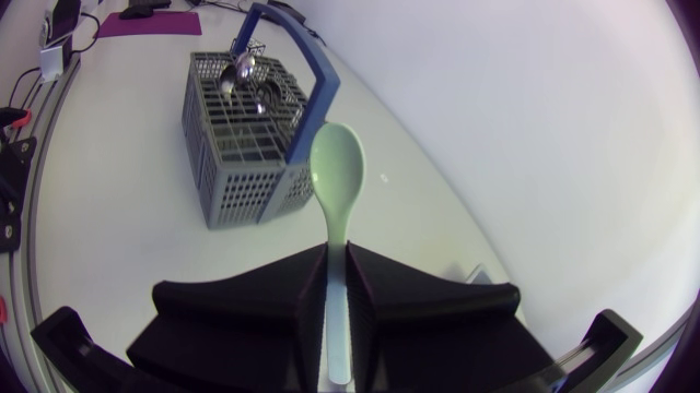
3D dist the basket at pixel (246, 142) to the spot at (534, 126):
656mm
nearer to lens (the basket at pixel (246, 142) / the spot at (222, 324)):
the spot at (222, 324)
distance to the spot at (464, 138) minus distance to the spoon at pixel (334, 169):
536mm
camera-to-spot at (464, 81) distance:
604mm
closest between the spot at (338, 47) and the spot at (401, 222):
the spot at (401, 222)
